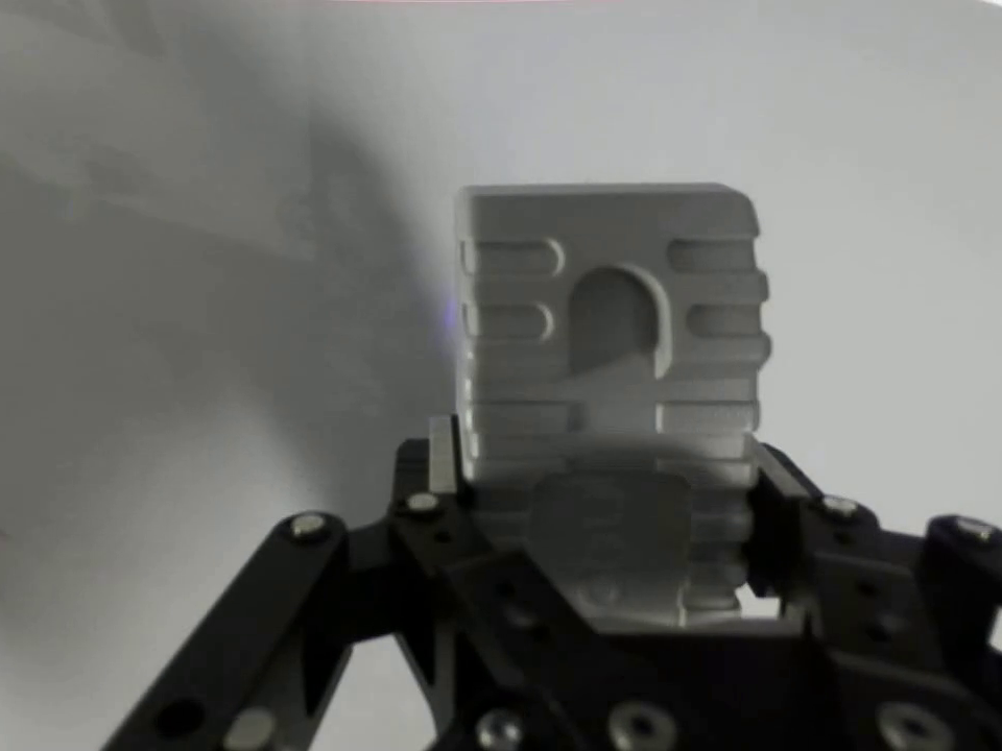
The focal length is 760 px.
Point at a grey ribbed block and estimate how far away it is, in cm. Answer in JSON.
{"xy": [609, 406], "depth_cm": 13.4}
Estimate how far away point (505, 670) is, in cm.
8.7
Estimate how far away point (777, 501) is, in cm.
13.5
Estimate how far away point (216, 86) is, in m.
0.322
